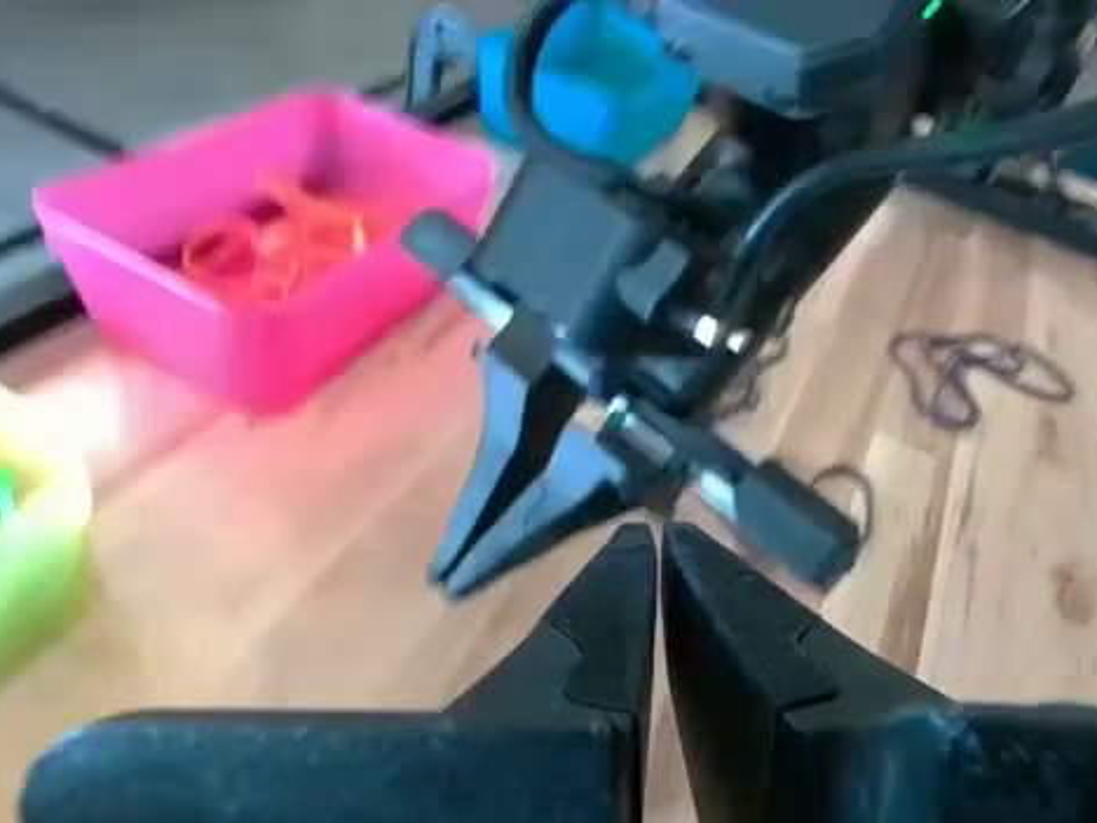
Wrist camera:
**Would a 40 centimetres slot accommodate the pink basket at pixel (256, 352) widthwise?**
Yep

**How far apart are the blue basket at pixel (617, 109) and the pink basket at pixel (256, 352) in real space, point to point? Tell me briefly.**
Best guess: 31.4 centimetres.

